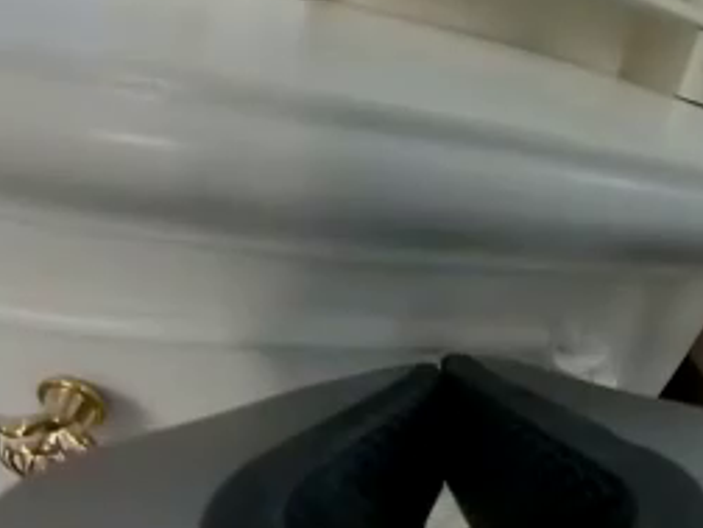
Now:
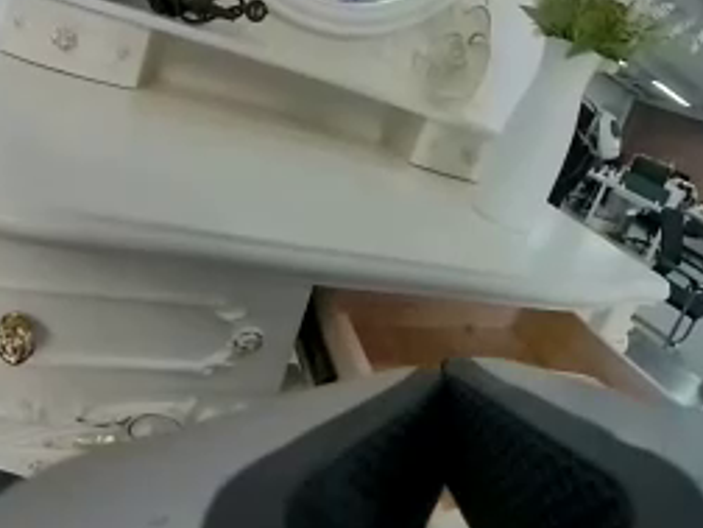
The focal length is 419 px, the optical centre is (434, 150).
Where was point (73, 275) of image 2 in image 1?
[201, 288]
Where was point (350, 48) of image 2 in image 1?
out of view
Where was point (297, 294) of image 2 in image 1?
[699, 296]
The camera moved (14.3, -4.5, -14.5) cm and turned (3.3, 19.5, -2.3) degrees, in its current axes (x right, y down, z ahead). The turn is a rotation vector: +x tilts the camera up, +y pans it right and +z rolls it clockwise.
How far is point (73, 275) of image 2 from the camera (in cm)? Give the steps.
In image 1: (201, 288)
Lens distortion: too large to triangulate
Depth ≈ 20.2 cm
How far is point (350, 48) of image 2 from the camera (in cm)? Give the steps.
In image 1: out of view, so can't triangulate
Depth ≈ 63.4 cm
